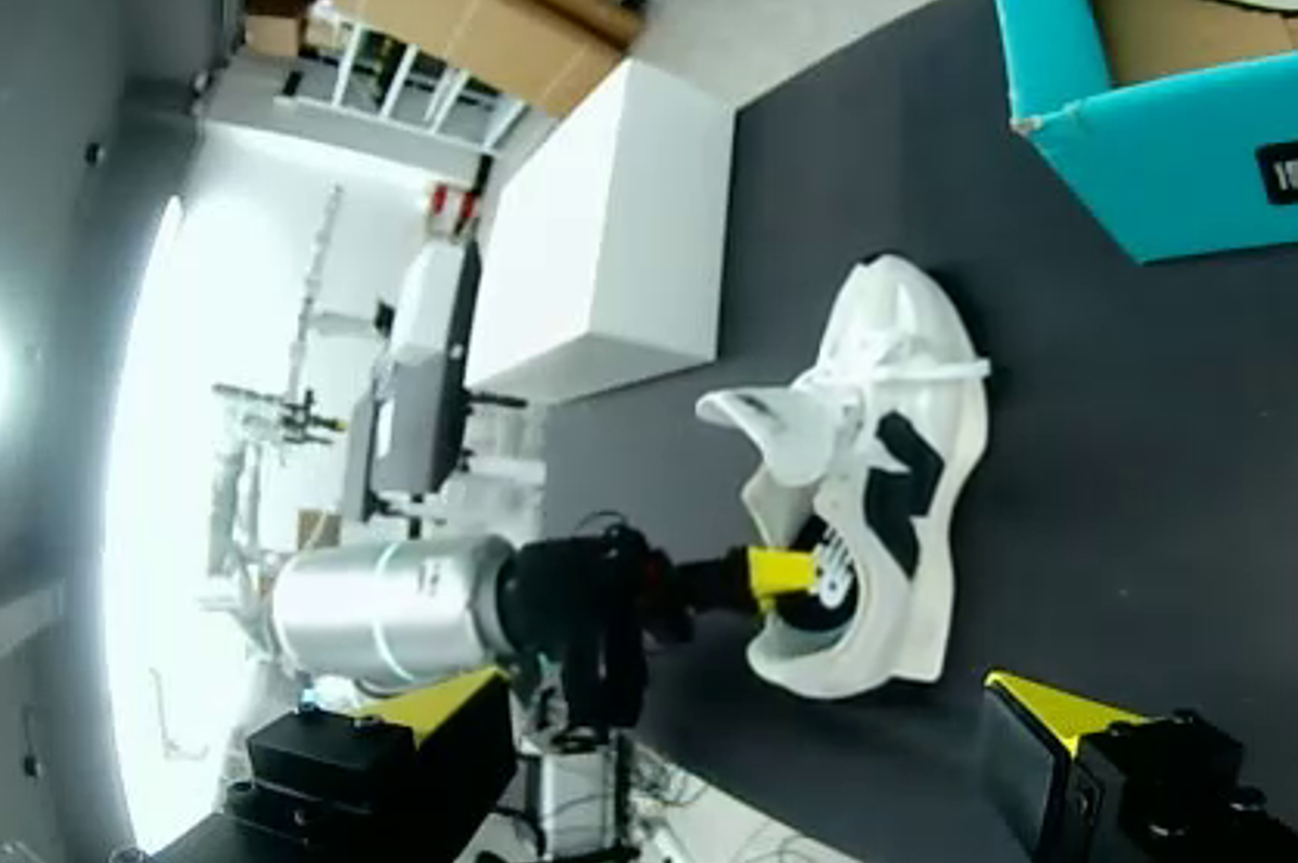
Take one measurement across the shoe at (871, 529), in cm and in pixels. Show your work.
Actual size: about 23.4 cm
Endpoints: (828, 324), (902, 674)
Size in pixels = sqrt((902 - 828)^2 + (674 - 324)^2) = 358 px
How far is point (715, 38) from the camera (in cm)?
227.5
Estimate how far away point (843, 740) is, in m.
0.450
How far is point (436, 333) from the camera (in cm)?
163.3
